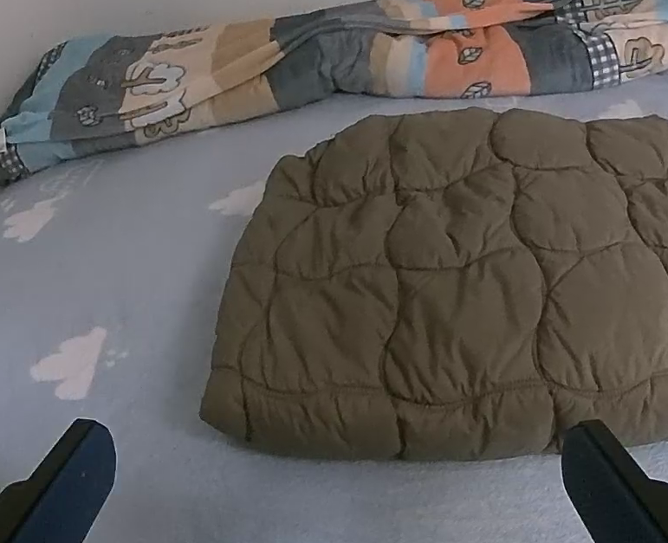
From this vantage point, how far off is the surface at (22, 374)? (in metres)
Around 0.491 metres.
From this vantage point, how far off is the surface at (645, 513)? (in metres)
Around 0.069 metres.
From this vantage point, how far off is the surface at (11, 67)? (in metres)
Around 0.985 metres.
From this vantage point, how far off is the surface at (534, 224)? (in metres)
Around 0.362 metres.
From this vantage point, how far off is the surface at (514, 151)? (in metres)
Around 0.421 metres.
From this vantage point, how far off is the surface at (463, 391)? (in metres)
Around 0.313 metres.
